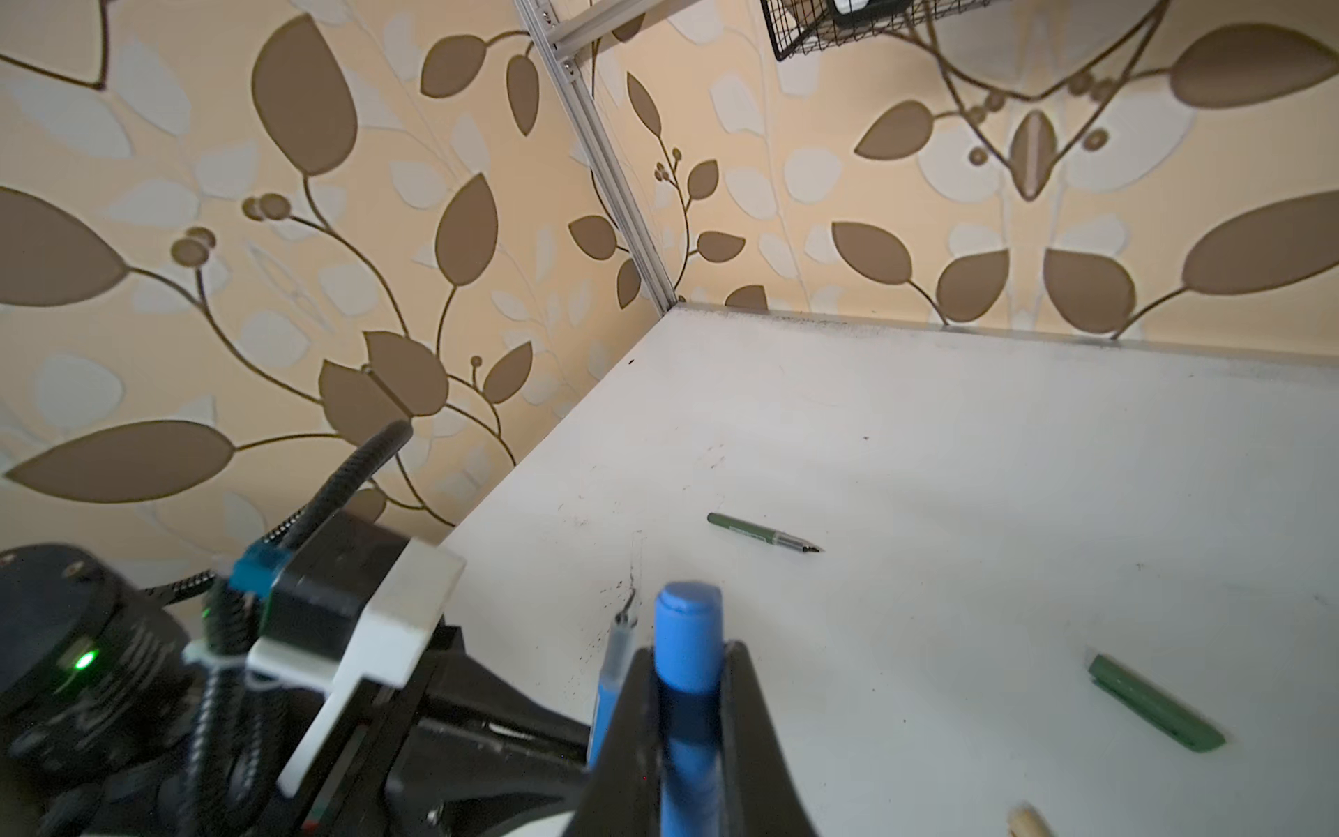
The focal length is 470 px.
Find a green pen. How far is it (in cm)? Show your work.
Location: (722, 521)
Opposite edges: (707, 515), (819, 551)
Size in pixels = √((819 − 707)² + (551 − 515)²) = 118 px
Physical size ≈ 11.9 cm
Distance = focal length × physical size / size in pixels = 470 × 11.9 / 118 = 47.4 cm
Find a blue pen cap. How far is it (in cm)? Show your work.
Location: (690, 614)
Opposite edges: (654, 637), (722, 637)
Size in pixels = 722 − 654 = 68 px
Physical size ≈ 1.2 cm
Distance = focal length × physical size / size in pixels = 470 × 1.2 / 68 = 8.3 cm
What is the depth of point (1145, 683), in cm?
27.9
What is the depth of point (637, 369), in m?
0.780
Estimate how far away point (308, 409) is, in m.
0.587
